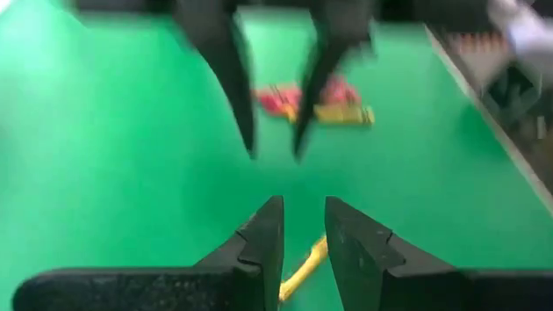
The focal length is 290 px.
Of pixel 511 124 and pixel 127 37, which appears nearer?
pixel 511 124

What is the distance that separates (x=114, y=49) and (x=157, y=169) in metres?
0.171

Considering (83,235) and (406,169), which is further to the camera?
(406,169)

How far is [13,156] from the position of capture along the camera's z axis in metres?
0.227

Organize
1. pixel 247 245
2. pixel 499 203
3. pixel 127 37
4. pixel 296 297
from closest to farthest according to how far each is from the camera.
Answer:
pixel 247 245
pixel 296 297
pixel 499 203
pixel 127 37

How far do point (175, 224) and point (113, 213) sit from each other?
4.6 centimetres

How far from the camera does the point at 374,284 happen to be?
0.202 ft

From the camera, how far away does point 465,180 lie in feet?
0.768

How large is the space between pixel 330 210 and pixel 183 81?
9.48 inches

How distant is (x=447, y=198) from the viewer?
22.3cm

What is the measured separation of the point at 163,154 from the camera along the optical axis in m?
0.235

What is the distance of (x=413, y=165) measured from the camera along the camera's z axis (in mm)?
240

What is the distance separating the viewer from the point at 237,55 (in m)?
0.143

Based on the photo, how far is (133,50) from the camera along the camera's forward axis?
310 millimetres

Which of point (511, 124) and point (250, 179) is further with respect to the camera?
point (511, 124)

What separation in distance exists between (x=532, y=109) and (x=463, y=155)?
66 millimetres

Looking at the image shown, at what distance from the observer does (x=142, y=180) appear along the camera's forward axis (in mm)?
220

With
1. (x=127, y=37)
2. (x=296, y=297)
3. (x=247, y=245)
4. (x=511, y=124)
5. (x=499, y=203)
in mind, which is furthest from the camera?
(x=127, y=37)

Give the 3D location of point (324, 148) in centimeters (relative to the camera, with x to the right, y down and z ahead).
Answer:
(4.1, -0.6, 24.6)

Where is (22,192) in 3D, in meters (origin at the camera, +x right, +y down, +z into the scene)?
(-0.188, 0.028, 0.210)

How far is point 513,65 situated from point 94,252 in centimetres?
36.3

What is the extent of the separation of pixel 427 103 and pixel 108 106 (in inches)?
12.12

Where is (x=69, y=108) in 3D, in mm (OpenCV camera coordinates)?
(-188, -43, 258)
